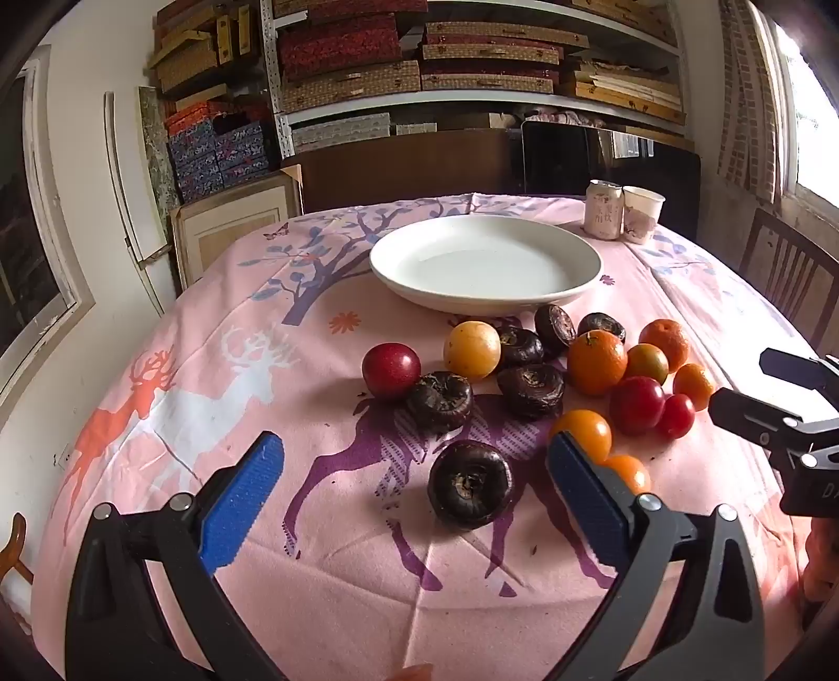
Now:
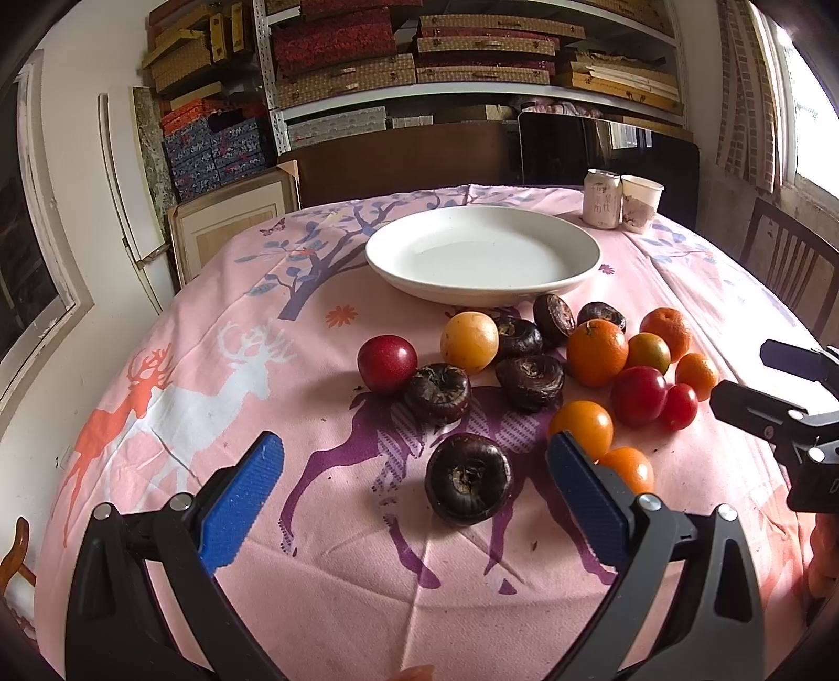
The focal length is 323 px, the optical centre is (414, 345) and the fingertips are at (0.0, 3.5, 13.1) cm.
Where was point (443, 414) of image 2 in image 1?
[445, 421]
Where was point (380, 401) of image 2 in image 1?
[383, 407]
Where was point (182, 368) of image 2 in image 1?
[185, 370]
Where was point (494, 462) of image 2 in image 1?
[495, 469]
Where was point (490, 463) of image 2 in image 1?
[491, 469]
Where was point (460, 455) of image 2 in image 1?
[462, 462]
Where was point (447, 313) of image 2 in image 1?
[449, 322]
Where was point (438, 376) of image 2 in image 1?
[441, 384]
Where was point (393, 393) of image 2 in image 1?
[396, 399]
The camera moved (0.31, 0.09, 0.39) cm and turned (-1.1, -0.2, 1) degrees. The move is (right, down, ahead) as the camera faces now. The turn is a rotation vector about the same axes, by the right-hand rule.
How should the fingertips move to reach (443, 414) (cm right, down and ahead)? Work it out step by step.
Match in image 1: (445, 421)
Lens distortion: small
With the camera's turn undone = (445, 421) rotated by (1.1, 0.2, -1) degrees = (447, 414)
Shift in x = 447 - 443 = 4 px, too small to triangulate
Depth by eye ≈ 18.3 cm
Right of the camera = (x - centre x) * depth / focal length = (443 - 414) * 18.3 / 323 = 1.6 cm
Down from the camera = (y - centre y) * depth / focal length = (414 - 345) * 18.3 / 323 = 3.9 cm
Offset = (right, down, depth) - fingertips = (1.6, 3.9, 18.3) - (0.0, 3.5, 13.1) = (1.6, 0.4, 5.2) cm
Would closing now pinch that exact spot? no
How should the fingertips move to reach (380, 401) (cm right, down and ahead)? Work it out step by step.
Match in image 1: (383, 407)
Lens distortion: small
With the camera's turn undone = (383, 407) rotated by (1.1, 0.2, -1) degrees = (385, 401)
Shift in x = 385 - 380 = 5 px, too small to triangulate
Depth by eye ≈ 21.3 cm
Right of the camera = (x - centre x) * depth / focal length = (380 - 414) * 21.3 / 323 = -2.2 cm
Down from the camera = (y - centre y) * depth / focal length = (401 - 345) * 21.3 / 323 = 3.7 cm
Offset = (right, down, depth) - fingertips = (-2.2, 3.7, 21.3) - (0.0, 3.5, 13.1) = (-2.2, 0.2, 8.2) cm
Would closing now pinch that exact spot? no
